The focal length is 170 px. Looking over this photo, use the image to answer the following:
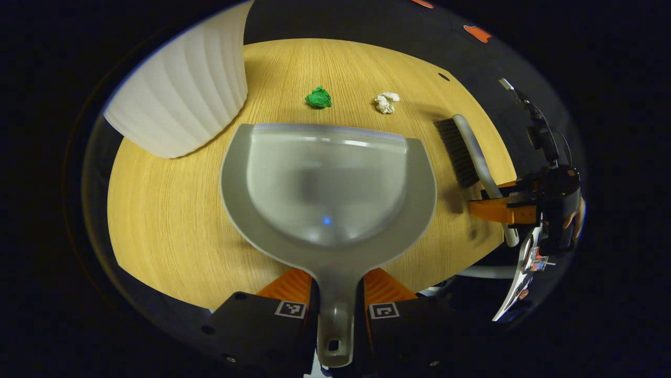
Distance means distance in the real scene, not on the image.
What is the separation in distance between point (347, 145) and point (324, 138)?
0.024m

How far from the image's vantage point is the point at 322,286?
9.9 centimetres

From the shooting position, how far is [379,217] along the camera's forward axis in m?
0.153

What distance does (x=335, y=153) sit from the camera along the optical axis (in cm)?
15.9

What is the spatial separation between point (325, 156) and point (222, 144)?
0.440ft

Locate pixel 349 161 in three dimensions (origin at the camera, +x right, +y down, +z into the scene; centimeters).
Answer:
(1.4, -3.2, 15.9)

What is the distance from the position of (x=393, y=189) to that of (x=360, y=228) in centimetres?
5.5

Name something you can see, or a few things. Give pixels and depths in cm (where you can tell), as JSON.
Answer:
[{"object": "gray dustpan", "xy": [327, 184], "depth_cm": 15.5}, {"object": "white ribbed garbage bin", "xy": [181, 92]}, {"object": "green paper ball", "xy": [318, 97], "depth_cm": 17.4}, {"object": "wooden bench", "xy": [162, 220]}, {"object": "white paper ball", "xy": [386, 102], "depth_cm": 19.0}]

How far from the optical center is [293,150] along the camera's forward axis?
0.505 ft

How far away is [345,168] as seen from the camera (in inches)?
6.24

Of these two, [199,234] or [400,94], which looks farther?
[400,94]

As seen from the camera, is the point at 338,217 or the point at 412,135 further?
the point at 412,135

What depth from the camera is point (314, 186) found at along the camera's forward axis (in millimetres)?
153

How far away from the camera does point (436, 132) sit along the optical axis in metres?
0.219

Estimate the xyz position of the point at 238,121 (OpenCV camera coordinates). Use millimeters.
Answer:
(-126, -102, 173)

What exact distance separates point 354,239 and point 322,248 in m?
0.030

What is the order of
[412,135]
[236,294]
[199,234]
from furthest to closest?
[412,135] > [199,234] > [236,294]

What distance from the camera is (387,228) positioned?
0.147 meters
